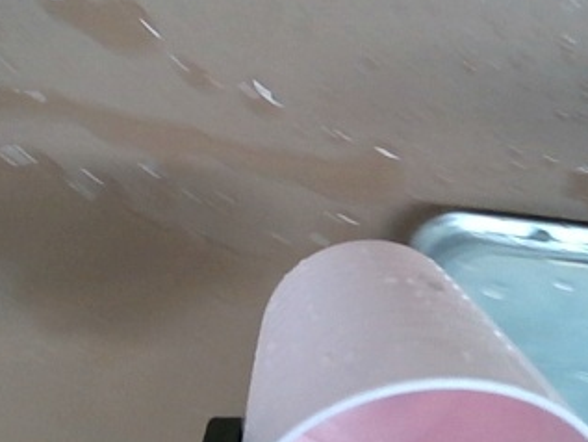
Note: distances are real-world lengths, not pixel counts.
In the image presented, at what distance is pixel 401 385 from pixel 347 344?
0.83 inches

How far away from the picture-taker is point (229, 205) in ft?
1.031

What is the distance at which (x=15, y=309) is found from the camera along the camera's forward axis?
0.324m

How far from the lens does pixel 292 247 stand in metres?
0.323

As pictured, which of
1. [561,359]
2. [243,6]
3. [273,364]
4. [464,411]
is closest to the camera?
[273,364]

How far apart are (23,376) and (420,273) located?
0.756 feet

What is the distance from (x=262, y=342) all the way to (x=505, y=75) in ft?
0.601

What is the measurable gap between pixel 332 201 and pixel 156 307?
0.094m

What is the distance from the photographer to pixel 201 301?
1.079ft

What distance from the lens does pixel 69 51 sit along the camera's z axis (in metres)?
0.287

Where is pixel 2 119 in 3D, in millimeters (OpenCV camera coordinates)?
(-120, -42, 295)

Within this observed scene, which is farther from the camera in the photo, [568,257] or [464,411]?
[568,257]

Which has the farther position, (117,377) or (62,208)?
(117,377)

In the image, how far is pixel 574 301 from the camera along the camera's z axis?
299mm

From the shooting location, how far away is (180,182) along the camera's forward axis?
0.309 metres

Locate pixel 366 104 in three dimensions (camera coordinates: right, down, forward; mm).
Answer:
(30, -49, 303)

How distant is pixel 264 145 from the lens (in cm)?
30.6

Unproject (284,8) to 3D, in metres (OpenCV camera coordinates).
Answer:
(-0.004, -0.085, 0.287)

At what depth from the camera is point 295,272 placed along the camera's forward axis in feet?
0.646

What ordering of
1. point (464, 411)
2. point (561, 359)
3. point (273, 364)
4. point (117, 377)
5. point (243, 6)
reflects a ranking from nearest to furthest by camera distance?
point (273, 364)
point (464, 411)
point (243, 6)
point (561, 359)
point (117, 377)

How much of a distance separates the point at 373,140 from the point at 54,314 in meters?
0.163

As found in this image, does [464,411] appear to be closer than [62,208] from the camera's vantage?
Yes

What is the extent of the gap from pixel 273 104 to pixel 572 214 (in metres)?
0.145
